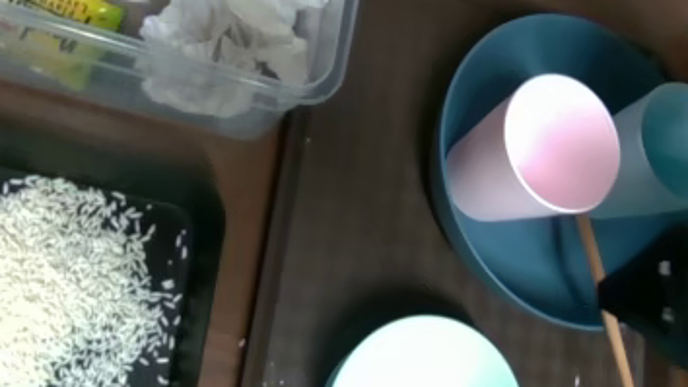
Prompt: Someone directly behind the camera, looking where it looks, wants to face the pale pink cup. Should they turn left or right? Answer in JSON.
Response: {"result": "right"}

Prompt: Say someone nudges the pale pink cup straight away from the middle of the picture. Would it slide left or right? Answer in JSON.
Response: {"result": "right"}

